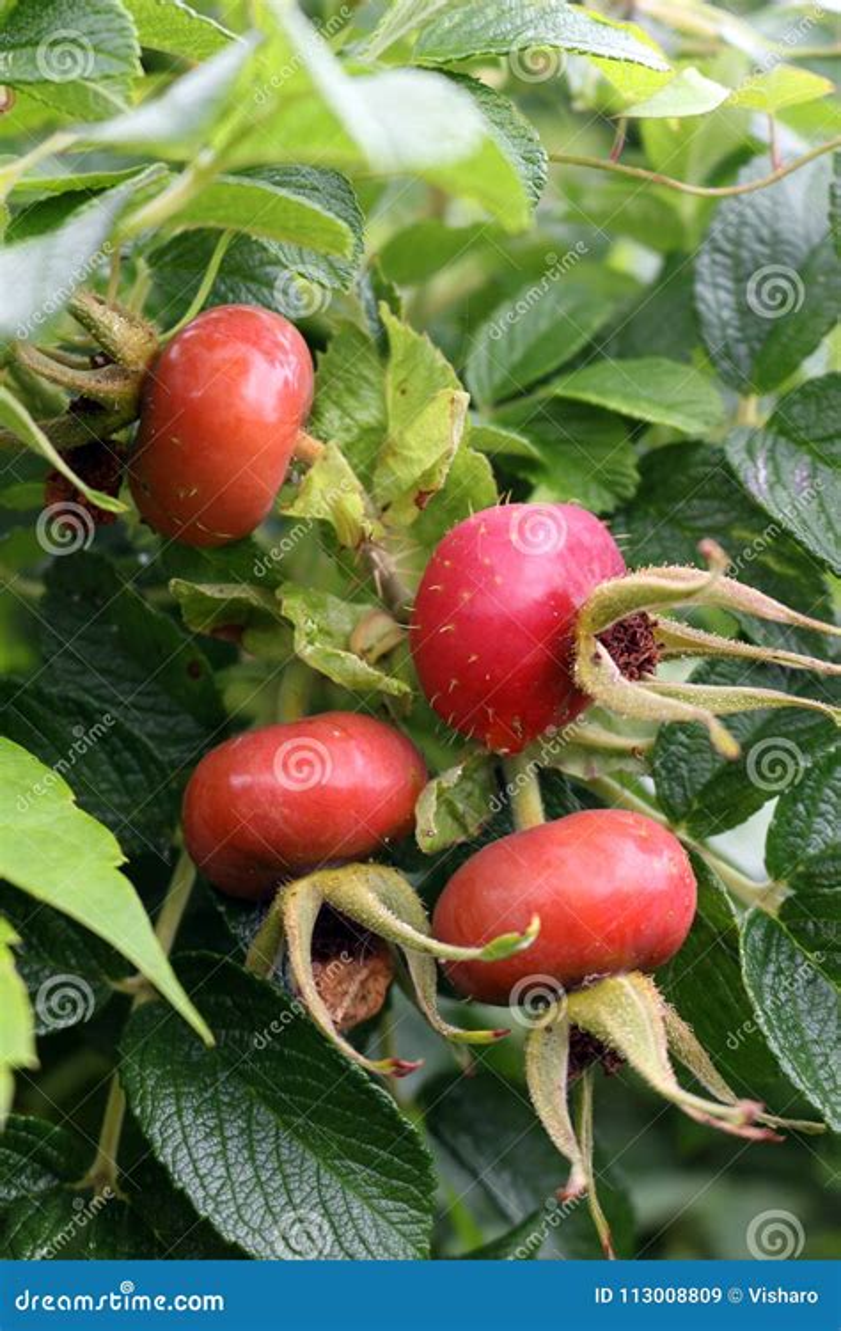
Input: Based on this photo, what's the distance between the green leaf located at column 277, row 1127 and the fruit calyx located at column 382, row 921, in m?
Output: Around 0.03 m.
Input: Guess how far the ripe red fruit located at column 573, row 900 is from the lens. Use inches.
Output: Around 9 in.
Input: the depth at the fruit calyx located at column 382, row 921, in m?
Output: Around 0.22 m.
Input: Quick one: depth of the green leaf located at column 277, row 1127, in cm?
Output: Around 23 cm.
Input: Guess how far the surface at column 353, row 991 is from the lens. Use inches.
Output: Around 9 in.
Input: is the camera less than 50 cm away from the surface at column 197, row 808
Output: Yes.
